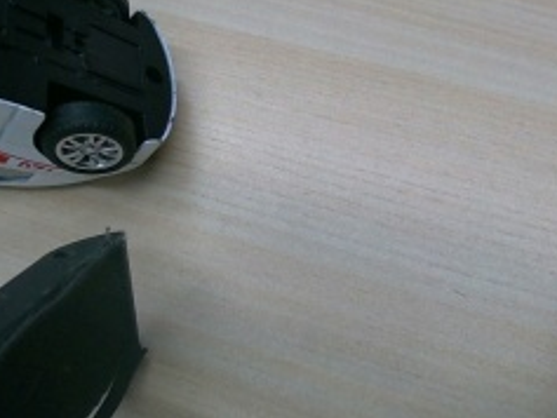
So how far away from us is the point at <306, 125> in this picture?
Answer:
I'd estimate 12.0 cm.
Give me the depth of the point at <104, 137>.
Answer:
Approximately 9.7 cm.
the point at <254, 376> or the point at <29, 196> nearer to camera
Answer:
The point at <254, 376> is closer.
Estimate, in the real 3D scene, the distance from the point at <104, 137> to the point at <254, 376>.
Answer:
Roughly 5.2 cm.
